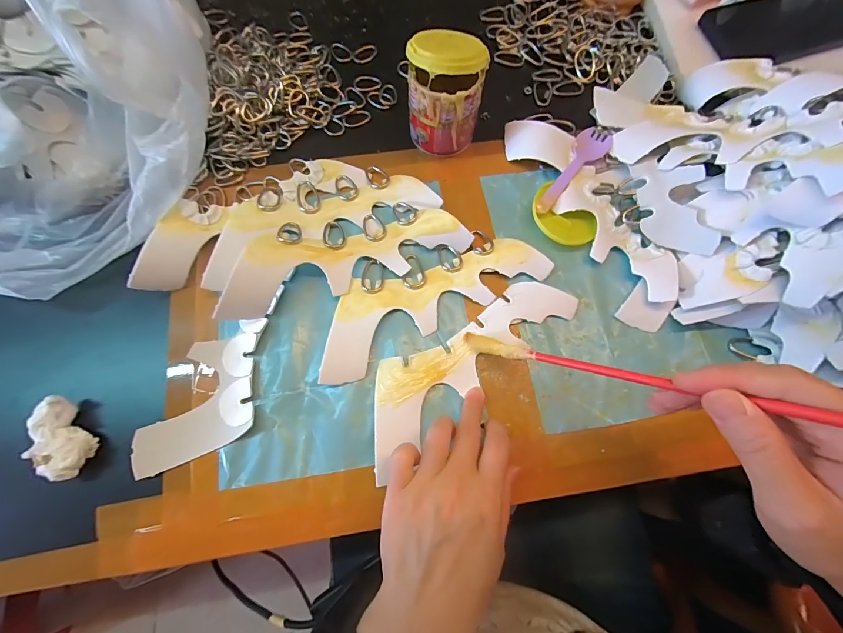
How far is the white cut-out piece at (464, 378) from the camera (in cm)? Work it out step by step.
Edges: (375, 482), (578, 300)
Actual span: about 22.6 cm
Span in pixels = sqrt((578 - 375)^2 + (482 - 300)^2) = 273 px
Focal length: about 360 px
Distance from the camera = focal length * actual span / span in pixels = 360 * 22.6 / 273 = 29.8 cm
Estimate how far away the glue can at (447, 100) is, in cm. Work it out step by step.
Edges: (447, 29), (447, 156)
Actual span: about 11.5 cm
Span in pixels = 156 - 29 = 127 px
Distance from the camera = focal length * actual span / span in pixels = 360 * 11.5 / 127 = 32.6 cm
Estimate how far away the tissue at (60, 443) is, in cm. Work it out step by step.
Edges: (72, 402), (24, 459)
Actual span: about 5.7 cm
Span in pixels = sqrt((72 - 24)^2 + (459 - 402)^2) = 75 px
Distance from the camera = focal length * actual span / span in pixels = 360 * 5.7 / 75 = 27.4 cm
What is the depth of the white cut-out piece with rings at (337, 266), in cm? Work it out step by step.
Edges: (215, 307), (473, 237)
Actual span: about 22.9 cm
Span in pixels = sqrt((473 - 215)^2 + (307 - 237)^2) = 267 px
Distance from the camera = focal length * actual span / span in pixels = 360 * 22.9 / 267 = 30.9 cm
